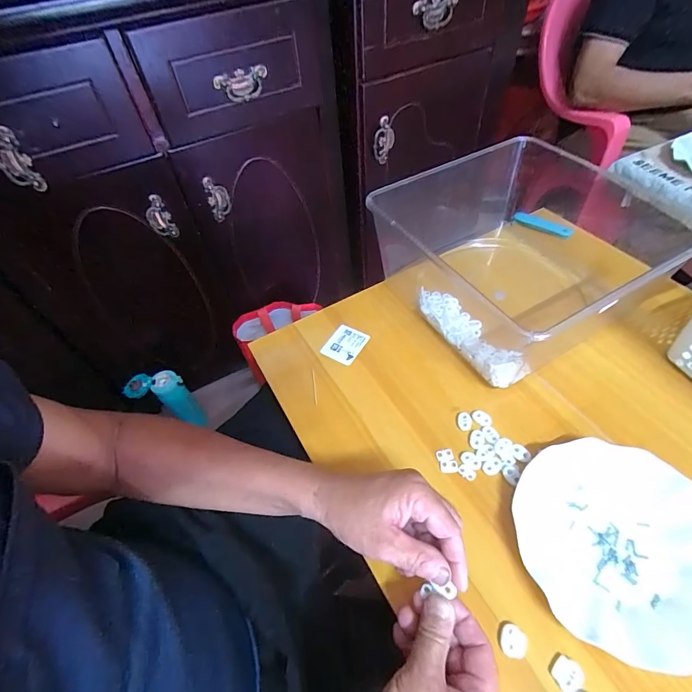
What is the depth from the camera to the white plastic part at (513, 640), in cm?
32.3
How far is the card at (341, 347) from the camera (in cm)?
54.1
